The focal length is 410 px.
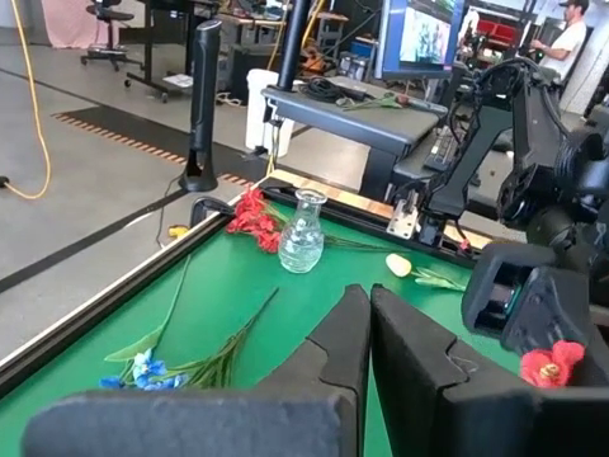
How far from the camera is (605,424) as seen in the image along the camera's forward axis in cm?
3.3

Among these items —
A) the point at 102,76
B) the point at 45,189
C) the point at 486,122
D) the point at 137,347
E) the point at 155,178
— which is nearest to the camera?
the point at 137,347

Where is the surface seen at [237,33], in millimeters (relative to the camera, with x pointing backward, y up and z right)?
(-4829, 2256, -761)

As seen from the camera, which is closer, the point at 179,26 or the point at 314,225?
the point at 314,225

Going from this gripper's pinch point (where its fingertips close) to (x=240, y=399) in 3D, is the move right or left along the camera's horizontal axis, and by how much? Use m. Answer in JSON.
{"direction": "left", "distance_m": 0.023}

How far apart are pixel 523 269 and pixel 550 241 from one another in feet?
0.294

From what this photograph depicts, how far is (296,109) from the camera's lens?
3.820ft

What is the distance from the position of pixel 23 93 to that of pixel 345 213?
404.1 centimetres

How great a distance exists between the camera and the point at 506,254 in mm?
216

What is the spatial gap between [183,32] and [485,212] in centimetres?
479.9

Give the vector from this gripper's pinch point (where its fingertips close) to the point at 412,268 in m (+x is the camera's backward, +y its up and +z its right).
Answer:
(-0.656, -0.055, 0.188)

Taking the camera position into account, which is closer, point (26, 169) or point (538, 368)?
point (538, 368)

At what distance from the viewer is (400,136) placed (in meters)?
1.065

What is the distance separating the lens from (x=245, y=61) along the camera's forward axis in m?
4.678

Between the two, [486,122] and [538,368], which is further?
[486,122]

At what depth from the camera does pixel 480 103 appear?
0.548m

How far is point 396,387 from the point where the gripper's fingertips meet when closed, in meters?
0.033

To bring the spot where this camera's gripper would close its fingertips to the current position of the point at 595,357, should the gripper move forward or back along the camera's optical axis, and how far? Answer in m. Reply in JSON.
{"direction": "forward", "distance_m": 0.066}

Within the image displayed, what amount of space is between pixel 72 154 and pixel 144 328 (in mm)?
2858

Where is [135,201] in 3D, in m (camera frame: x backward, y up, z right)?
(-2.543, 0.163, -1.011)

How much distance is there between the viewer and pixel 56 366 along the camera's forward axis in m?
0.468

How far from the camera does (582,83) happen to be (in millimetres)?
4668

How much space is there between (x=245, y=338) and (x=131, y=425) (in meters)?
0.532

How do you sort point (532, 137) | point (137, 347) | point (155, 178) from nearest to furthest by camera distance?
point (532, 137) → point (137, 347) → point (155, 178)

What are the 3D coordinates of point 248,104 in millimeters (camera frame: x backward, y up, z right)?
(-4746, 1407, -631)

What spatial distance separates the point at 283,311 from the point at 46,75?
191.56 inches

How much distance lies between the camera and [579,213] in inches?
11.29
